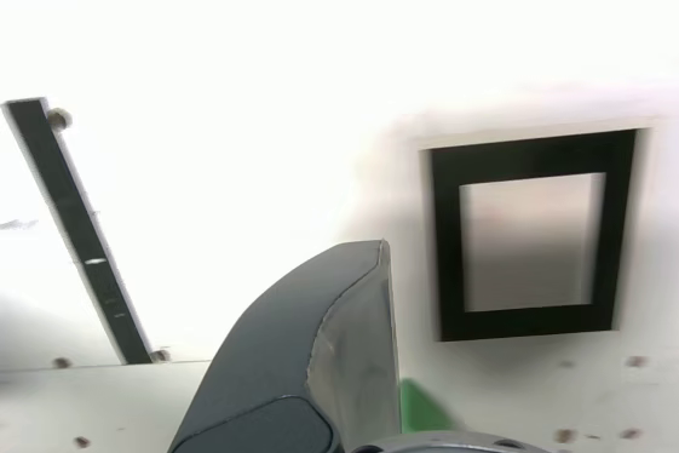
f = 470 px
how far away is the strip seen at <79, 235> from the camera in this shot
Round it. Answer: About 24 cm.
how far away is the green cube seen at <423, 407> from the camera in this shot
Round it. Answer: About 28 cm.
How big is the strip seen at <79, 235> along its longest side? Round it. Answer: About 15 cm.
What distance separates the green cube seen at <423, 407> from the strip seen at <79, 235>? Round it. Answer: About 21 cm.
